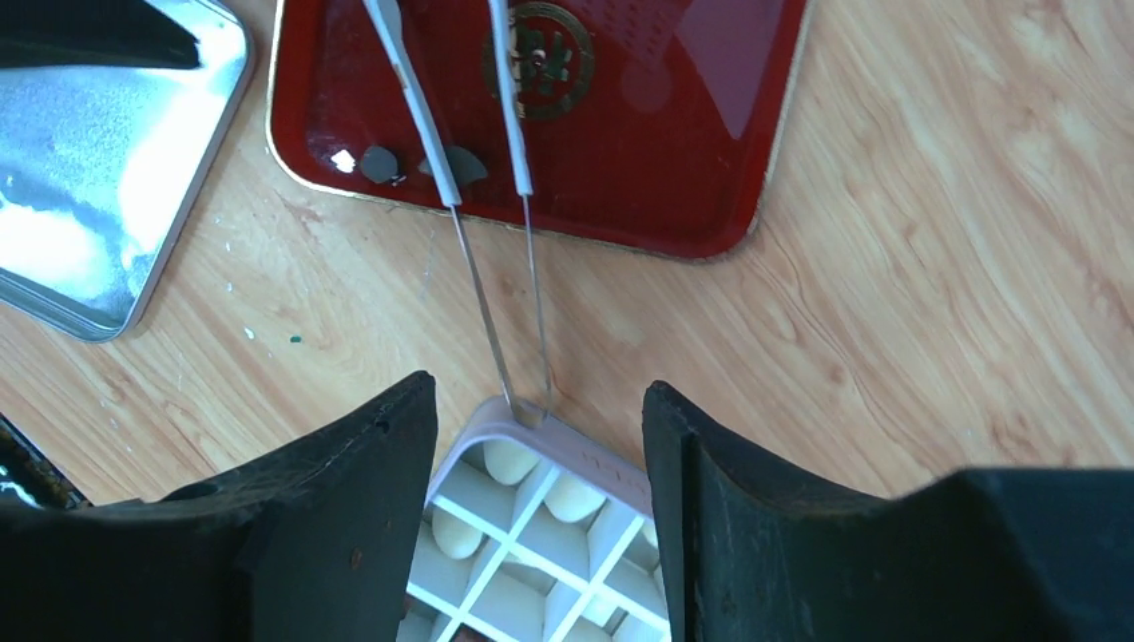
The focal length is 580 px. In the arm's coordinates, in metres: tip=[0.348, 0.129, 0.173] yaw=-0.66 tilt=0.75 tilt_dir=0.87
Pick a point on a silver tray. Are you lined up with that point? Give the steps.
Silver tray: pixel (111, 130)
Going straight down, the gripper lands at: (543, 315)
Offset right in the picture ≈ -0.216 m
Offset up in the picture ≈ 0.098 m
Picture right, in the arm's axes = (cos(yaw), sin(yaw)) = (cos(-0.66), sin(-0.66)) = (0.790, -0.613)
Picture up, in the arm's axes = (-sin(yaw), cos(yaw)) = (0.613, 0.790)
Move = offset right · picture right + offset up · picture up = -0.216 · (0.790, -0.613) + 0.098 · (0.613, 0.790) = (-0.111, 0.210) m
New position = tip + move = (0.348, 0.129) + (-0.111, 0.210) = (0.237, 0.339) m
Distance to move = √((-0.111)² + 0.210²) = 0.238 m
Lined up (within 0.02 m)? 0.238 ≥ 0.02, so no
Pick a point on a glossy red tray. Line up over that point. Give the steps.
Glossy red tray: pixel (655, 86)
Going straight down, the gripper lands at: (543, 315)
Offset right in the picture ≈ 0.058 m
Offset up in the picture ≈ 0.115 m
Picture right, in the arm's axes = (cos(yaw), sin(yaw)) = (cos(-0.66), sin(-0.66)) = (0.790, -0.613)
Picture up, in the arm's axes = (-sin(yaw), cos(yaw)) = (0.613, 0.790)
Move = offset right · picture right + offset up · picture up = 0.058 · (0.790, -0.613) + 0.115 · (0.613, 0.790) = (0.116, 0.055) m
New position = tip + move = (0.348, 0.129) + (0.116, 0.055) = (0.464, 0.184) m
Distance to move = √(0.116² + 0.055²) = 0.128 m
Lined up before moving (within 0.02 m)? 0.128 ≥ 0.02, so no
